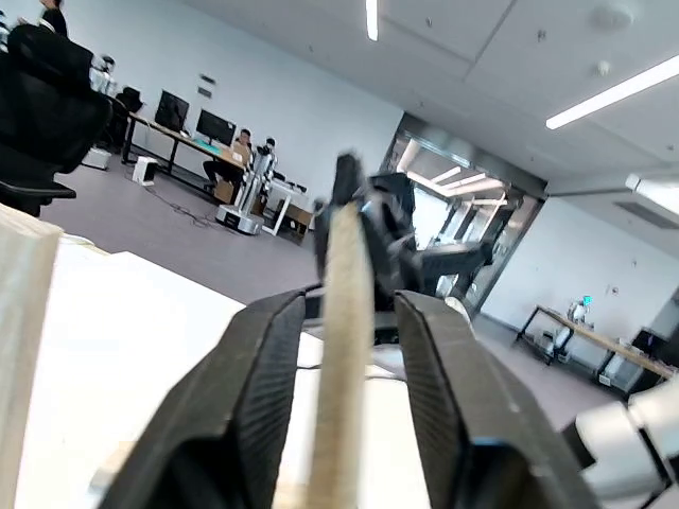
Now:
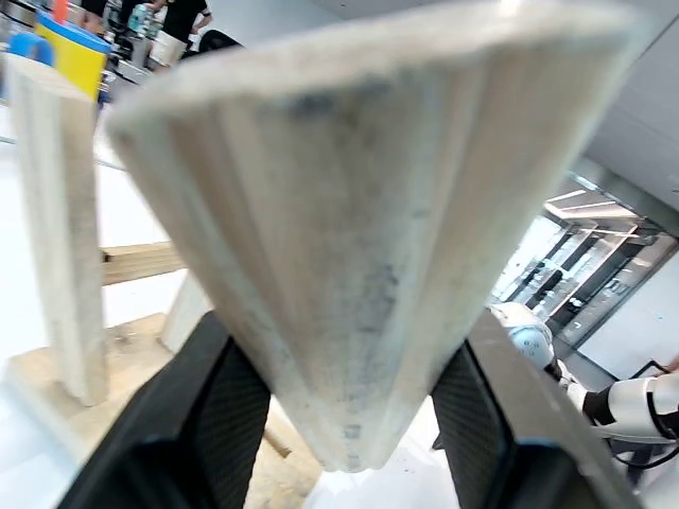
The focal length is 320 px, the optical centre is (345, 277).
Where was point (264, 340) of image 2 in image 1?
out of view
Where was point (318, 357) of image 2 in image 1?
out of view
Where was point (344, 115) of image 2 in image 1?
moved
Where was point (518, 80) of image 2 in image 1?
out of view
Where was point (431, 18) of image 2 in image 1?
out of view
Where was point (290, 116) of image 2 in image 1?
out of view
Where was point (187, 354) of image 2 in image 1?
on the gripper
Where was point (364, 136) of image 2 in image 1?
moved
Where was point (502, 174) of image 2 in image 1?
out of view
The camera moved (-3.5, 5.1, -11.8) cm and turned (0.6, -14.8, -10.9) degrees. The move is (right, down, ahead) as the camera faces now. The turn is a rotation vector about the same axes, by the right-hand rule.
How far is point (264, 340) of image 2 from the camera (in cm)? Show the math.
Same point in image 1: out of view, so can't triangulate
Estimated depth ≈ 6.2 cm
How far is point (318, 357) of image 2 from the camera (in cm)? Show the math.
Same point in image 1: out of view, so can't triangulate
Estimated depth ≈ 6.2 cm
